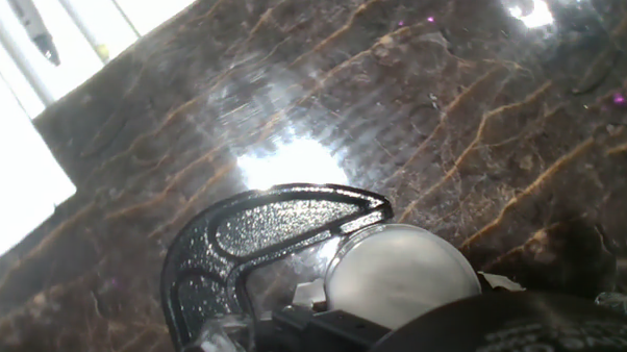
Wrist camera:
600 millimetres — is point x=609, y=170 closer than that to the camera? Yes.
How far is point x=487, y=94 from where the picture was taken? About 281 millimetres.
How far back from the lens is point x=542, y=225? About 273 millimetres.
Along the viewing direction, how far away is point x=202, y=323? About 263 millimetres.
